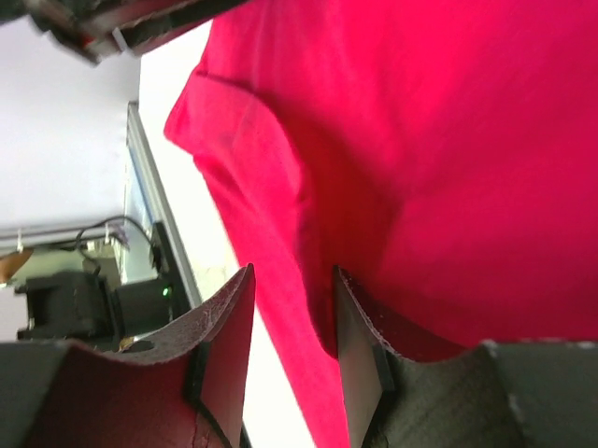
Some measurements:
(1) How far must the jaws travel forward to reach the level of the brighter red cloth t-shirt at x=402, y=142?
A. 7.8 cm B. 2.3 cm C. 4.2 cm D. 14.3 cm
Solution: B.
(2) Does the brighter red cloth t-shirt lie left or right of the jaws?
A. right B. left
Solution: A.
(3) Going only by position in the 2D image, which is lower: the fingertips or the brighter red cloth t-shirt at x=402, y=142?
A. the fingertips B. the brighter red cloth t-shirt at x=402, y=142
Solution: A.
